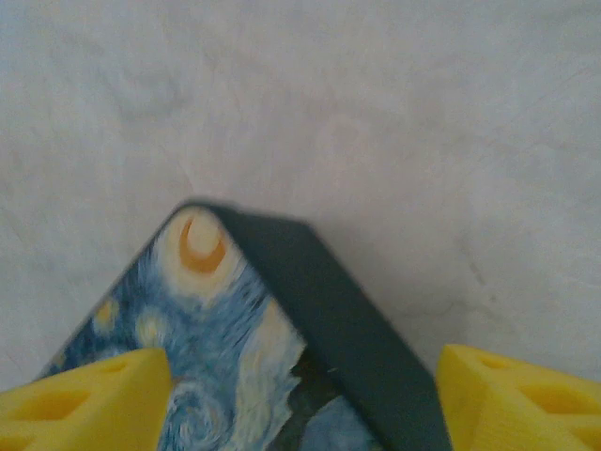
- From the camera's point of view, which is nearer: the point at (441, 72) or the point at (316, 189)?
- the point at (441, 72)
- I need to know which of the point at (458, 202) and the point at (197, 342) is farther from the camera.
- the point at (458, 202)
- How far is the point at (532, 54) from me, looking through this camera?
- 5.8 inches
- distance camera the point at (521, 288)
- 5.7 inches
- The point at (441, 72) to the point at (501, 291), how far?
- 3.8 inches
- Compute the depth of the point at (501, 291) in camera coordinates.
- 5.9 inches
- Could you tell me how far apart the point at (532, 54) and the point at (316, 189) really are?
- 4.2 inches
